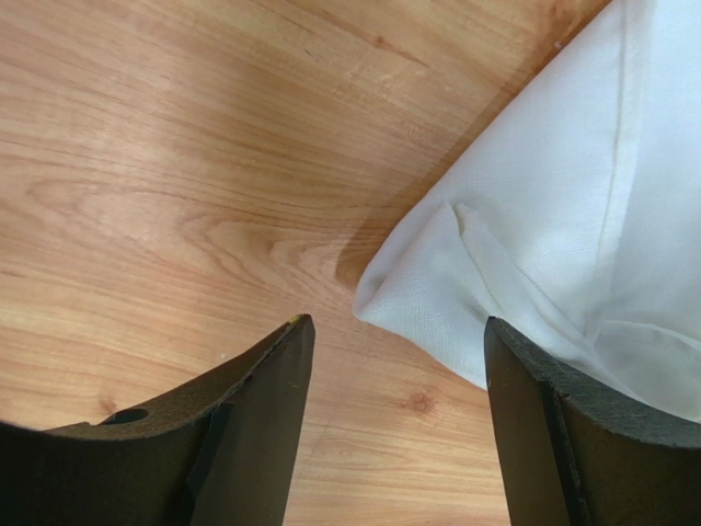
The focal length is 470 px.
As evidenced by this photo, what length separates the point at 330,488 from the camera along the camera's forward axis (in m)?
0.23

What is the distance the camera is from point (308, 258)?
0.609ft

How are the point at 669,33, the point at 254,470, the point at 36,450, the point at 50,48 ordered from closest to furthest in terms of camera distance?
the point at 36,450, the point at 254,470, the point at 50,48, the point at 669,33

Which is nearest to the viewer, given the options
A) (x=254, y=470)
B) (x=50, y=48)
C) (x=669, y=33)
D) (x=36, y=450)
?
(x=36, y=450)

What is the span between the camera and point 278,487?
11.0 cm

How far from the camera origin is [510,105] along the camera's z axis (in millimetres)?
176

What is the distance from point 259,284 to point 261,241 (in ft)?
0.06

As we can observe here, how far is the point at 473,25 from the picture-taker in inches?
6.47

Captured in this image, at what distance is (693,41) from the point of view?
0.591 feet

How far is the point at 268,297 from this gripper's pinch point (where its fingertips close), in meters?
0.06

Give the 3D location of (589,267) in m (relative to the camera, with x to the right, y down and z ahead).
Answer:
(0.109, 0.002, 0.205)

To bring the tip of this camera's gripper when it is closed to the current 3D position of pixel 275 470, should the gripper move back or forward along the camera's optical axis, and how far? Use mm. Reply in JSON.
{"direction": "back", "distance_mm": 42}

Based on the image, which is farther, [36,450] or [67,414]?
[67,414]

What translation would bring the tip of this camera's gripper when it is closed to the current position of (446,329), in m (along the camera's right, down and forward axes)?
(0.023, 0.007, 0.037)

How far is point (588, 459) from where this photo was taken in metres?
0.06

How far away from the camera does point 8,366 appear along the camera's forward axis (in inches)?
6.99

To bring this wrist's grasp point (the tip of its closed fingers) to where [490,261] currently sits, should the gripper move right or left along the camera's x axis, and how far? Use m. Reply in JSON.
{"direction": "right", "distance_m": 0.041}

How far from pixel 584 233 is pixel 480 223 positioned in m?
0.05

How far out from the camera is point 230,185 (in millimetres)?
169

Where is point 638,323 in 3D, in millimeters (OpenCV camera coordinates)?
(147, 31, 226)

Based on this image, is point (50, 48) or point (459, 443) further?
point (459, 443)

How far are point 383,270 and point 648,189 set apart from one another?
0.427 ft

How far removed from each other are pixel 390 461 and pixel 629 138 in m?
0.19

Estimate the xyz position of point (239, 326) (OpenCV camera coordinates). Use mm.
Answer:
(-43, 25, 191)

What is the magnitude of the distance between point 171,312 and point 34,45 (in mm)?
92

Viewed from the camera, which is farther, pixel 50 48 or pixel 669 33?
pixel 669 33

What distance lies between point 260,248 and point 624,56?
0.16 m
